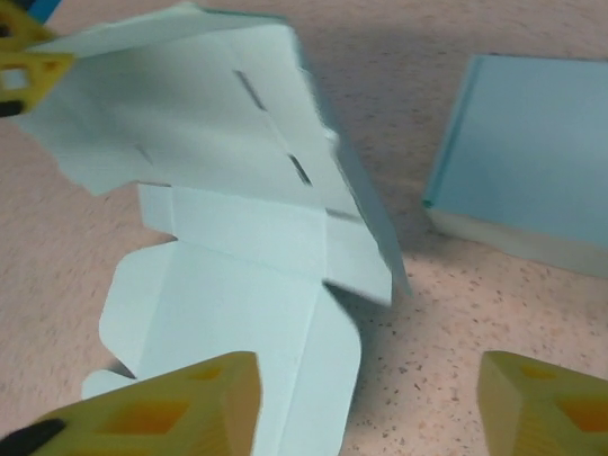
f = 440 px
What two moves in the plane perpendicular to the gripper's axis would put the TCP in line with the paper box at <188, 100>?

left by 8.4 cm and up by 2.7 cm

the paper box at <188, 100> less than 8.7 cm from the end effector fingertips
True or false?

false

